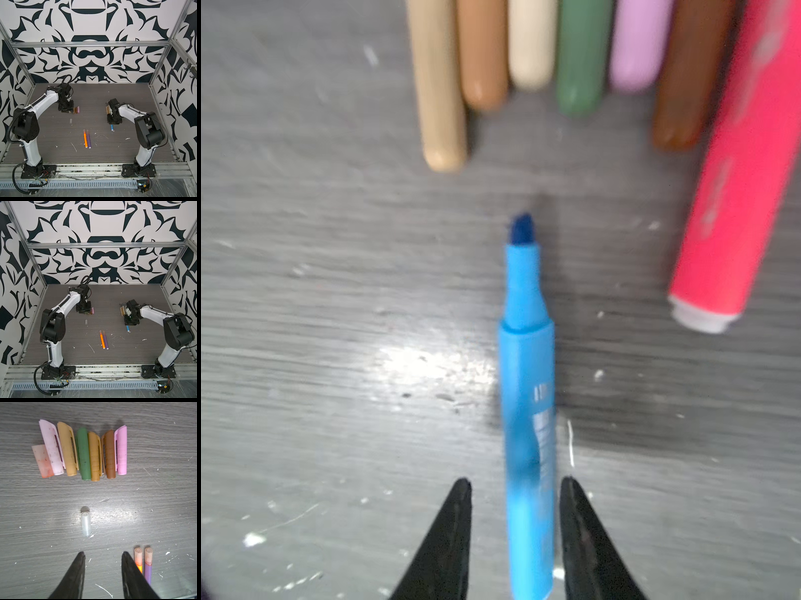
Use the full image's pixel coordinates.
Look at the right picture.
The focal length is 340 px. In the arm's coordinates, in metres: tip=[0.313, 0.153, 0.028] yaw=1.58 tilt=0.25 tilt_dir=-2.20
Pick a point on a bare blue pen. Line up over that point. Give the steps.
Bare blue pen: pixel (525, 364)
Where the gripper would land: (517, 487)
Offset right in the image ≈ 0.001 m
Offset up in the image ≈ 0.037 m
Image right, in the arm's axes = (cos(yaw), sin(yaw)) = (cos(1.58), sin(1.58)) = (-0.009, 1.000)
Image up, in the arm's axes = (-sin(yaw), cos(yaw)) = (-1.000, -0.009)
Move = offset right · image right + offset up · image up = 0.001 · (-0.009, 1.000) + 0.037 · (-1.000, -0.009) = (-0.037, 0.001) m
Goal = tip + move = (0.313, 0.153) + (-0.037, 0.001) = (0.276, 0.154) m
Length of the move = √((-0.037)² + 0.001²) = 0.037 m
Lined up already (within 0.02 m)? 0.037 ≥ 0.02, so no
